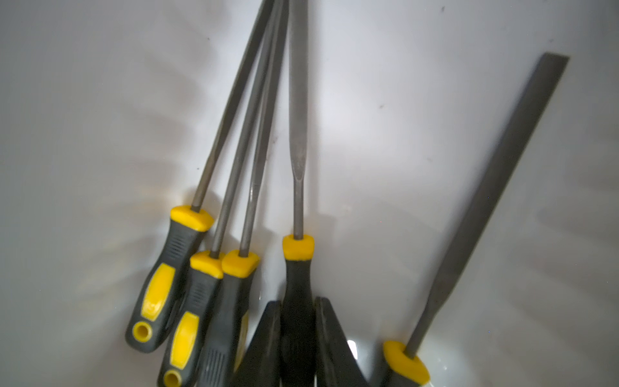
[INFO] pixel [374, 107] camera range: 8 cm
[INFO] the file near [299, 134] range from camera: 8 cm
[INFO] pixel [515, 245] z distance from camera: 8 cm
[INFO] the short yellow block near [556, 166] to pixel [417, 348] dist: no short yellow block in view
